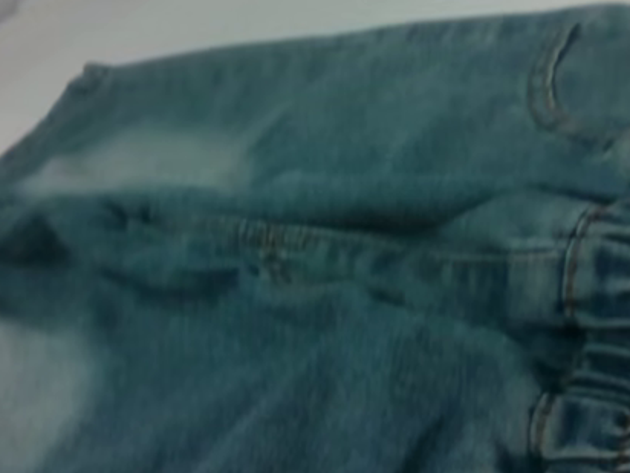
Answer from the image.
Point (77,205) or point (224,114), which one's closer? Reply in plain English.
Pretty sure it's point (77,205).
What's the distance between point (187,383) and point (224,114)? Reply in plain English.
roughly 20.5 cm
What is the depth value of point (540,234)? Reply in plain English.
Its depth is about 29.1 cm.
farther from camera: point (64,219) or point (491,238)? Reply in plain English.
Point (64,219), by depth.
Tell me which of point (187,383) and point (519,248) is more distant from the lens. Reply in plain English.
I'd go with point (187,383).
